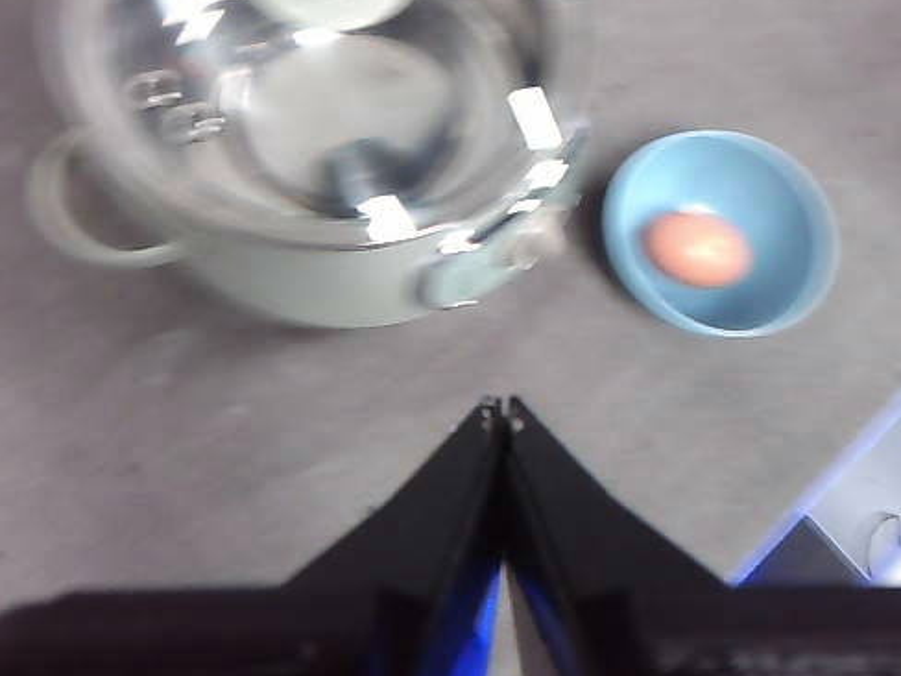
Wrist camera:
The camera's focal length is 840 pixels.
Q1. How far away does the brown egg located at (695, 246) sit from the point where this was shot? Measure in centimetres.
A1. I'd say 45.5 cm.

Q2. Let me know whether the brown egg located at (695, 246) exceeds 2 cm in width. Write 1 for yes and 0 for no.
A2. 1

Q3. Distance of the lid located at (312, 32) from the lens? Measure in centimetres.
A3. The lid located at (312, 32) sits about 35.3 cm away.

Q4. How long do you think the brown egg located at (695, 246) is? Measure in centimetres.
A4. It measures roughly 5.7 cm.

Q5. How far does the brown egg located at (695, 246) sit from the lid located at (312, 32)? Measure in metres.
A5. Straight line: 0.229 m.

